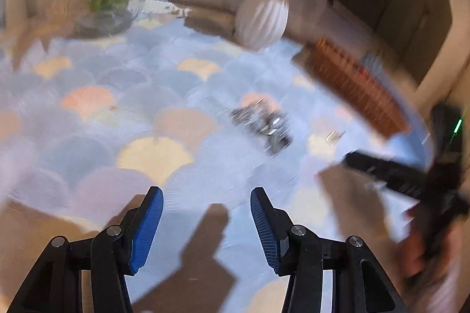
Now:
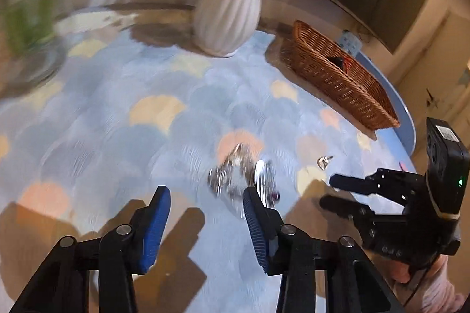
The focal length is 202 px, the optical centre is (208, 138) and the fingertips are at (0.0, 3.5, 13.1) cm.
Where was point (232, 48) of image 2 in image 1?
[263, 44]
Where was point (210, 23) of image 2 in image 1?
[247, 22]
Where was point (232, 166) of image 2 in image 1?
[253, 110]
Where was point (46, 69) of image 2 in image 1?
[114, 27]
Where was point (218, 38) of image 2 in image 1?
[253, 35]
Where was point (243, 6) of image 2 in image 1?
[273, 10]
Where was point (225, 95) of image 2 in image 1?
[254, 72]
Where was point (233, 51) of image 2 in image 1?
[264, 47]
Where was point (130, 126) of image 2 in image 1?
[177, 70]
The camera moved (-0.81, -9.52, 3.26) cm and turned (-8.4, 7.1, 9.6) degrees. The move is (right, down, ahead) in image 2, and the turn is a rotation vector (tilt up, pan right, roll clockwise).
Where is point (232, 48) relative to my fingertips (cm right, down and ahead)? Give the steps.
In image 1: (263, 44)
Lens distortion: too large to triangulate
Depth ≈ 27.6 cm
Right of the camera ≈ 3.5 cm
Down from the camera ≈ -13.3 cm
Offset = (right, down, depth) - fingertips = (3.5, -13.3, 27.6) - (0.0, 3.5, 13.1) = (3.5, -16.8, 14.5) cm
Would closing now pinch that exact spot? no
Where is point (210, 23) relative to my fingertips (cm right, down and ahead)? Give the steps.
In image 1: (247, 22)
Lens distortion: too large to triangulate
Depth ≈ 23.6 cm
Right of the camera ≈ 0.3 cm
Down from the camera ≈ -15.3 cm
Offset = (right, down, depth) - fingertips = (0.3, -15.3, 23.6) - (0.0, 3.5, 13.1) = (0.3, -18.8, 10.5) cm
Would closing now pinch that exact spot? no
